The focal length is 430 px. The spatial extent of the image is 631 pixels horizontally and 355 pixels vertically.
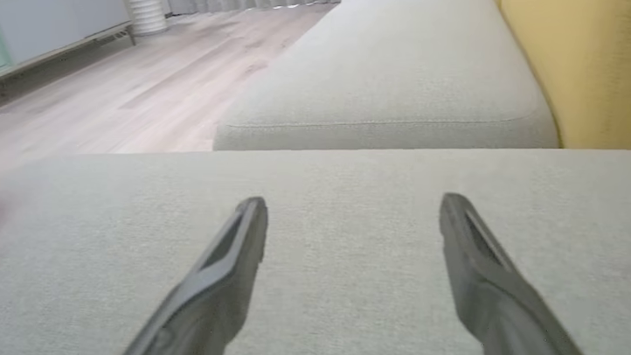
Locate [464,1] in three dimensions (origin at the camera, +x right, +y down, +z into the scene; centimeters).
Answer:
(44.1, -52.3, 124.0)

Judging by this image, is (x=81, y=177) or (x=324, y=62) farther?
(x=324, y=62)

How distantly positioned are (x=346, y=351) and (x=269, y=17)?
350.8 cm

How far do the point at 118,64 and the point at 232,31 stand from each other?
0.816 meters

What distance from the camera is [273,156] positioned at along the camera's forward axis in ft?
1.687

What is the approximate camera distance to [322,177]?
1.449ft

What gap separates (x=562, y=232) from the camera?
1.019 feet

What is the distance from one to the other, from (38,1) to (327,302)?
284.4cm

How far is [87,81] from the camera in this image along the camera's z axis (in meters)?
2.464

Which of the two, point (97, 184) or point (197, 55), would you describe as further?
point (197, 55)

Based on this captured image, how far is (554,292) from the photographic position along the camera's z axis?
26.4cm

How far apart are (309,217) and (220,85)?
1.815m

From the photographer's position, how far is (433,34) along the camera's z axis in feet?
3.060

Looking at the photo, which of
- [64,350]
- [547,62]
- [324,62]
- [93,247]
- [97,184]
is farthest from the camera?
[324,62]

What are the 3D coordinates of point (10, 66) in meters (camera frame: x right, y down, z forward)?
(-1.580, -0.574, 2.305)

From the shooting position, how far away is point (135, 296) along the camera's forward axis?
331 mm

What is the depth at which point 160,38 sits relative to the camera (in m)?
3.244

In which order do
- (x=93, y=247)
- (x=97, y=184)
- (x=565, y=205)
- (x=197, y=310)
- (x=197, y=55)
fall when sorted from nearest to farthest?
(x=197, y=310)
(x=565, y=205)
(x=93, y=247)
(x=97, y=184)
(x=197, y=55)

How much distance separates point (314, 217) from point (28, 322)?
0.229 m

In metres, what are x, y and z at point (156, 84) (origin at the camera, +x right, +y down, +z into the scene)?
(-0.793, -0.468, 2.216)

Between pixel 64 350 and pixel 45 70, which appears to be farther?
pixel 45 70

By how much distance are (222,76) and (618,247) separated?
2108 mm

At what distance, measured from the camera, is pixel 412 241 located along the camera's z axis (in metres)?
0.326
